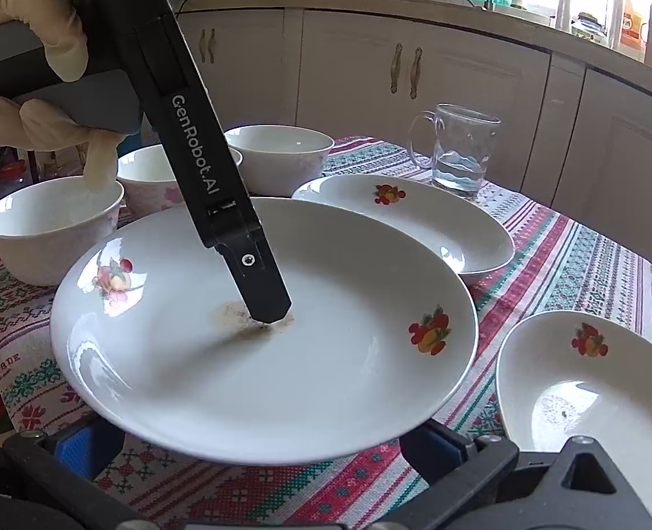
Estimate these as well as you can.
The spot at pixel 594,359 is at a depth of 23 cm.
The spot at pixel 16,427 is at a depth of 16 cm.
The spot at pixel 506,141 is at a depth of 96 cm.
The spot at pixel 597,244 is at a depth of 44 cm.
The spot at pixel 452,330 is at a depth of 16 cm.
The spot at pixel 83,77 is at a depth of 15 cm.
